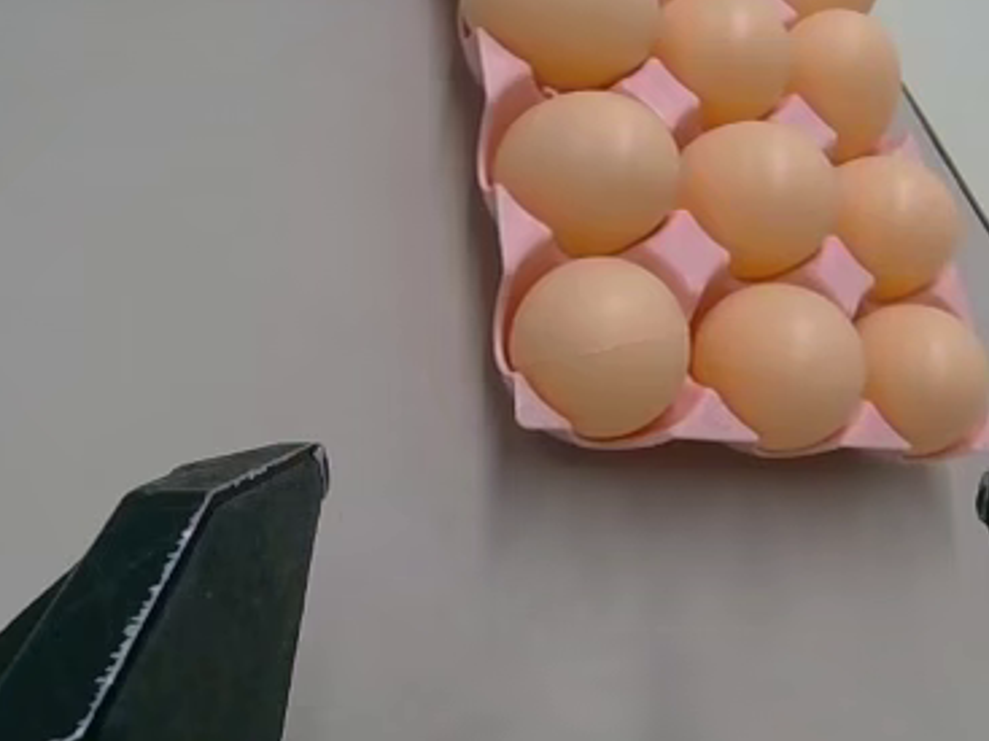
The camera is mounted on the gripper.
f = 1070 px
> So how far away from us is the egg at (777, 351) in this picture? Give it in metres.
0.233
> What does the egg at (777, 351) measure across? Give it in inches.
1.5
